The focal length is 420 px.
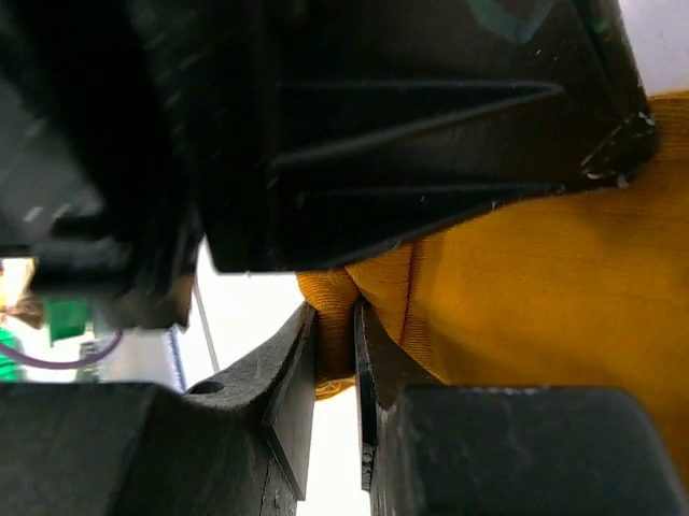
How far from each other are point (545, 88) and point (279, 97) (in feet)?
0.130

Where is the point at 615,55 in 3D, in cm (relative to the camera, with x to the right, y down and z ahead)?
(3.8, -2.9, 6.1)

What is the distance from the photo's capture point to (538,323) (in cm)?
10.4

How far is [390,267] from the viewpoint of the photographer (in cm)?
13.2

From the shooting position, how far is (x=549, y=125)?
6.8 cm

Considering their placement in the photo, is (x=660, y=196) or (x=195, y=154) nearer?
(x=195, y=154)

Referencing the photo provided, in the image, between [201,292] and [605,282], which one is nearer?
[605,282]

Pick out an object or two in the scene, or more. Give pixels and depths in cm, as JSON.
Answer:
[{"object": "sock", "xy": [517, 289], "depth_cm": 10.8}]

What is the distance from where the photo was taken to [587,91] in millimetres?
65

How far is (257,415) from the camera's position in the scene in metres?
0.055

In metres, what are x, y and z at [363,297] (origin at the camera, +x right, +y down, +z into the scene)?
(0.003, 0.014, 0.139)

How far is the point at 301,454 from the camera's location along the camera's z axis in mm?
97

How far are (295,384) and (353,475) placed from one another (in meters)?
0.118

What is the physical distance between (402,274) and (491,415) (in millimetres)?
104

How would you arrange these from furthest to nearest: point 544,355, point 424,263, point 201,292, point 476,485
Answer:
point 201,292 → point 424,263 → point 544,355 → point 476,485

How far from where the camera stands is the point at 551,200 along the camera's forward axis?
3.90 inches

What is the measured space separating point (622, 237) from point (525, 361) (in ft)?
0.130

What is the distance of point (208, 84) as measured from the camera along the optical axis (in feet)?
0.148
